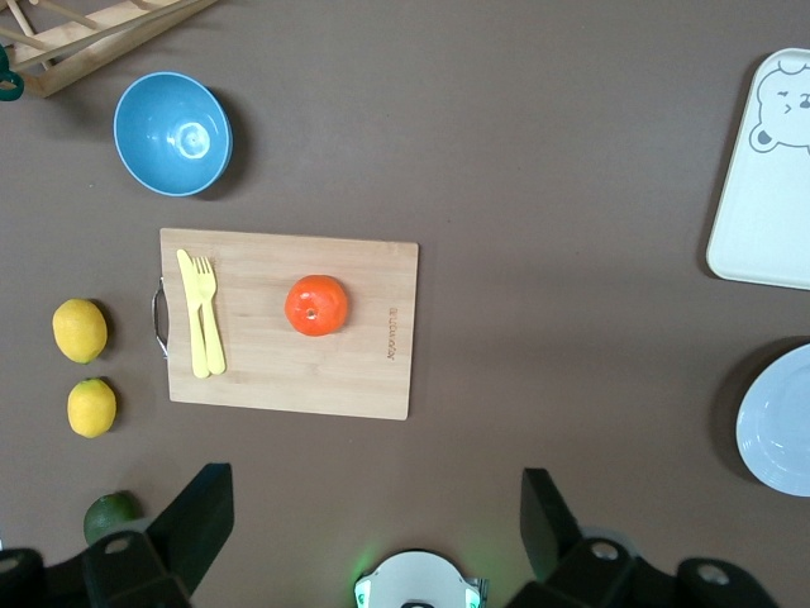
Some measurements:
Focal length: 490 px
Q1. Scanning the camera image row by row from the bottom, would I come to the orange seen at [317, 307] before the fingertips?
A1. no

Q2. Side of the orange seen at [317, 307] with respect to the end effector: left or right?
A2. left

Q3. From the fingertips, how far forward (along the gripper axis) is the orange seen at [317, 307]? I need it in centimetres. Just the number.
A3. 41.7

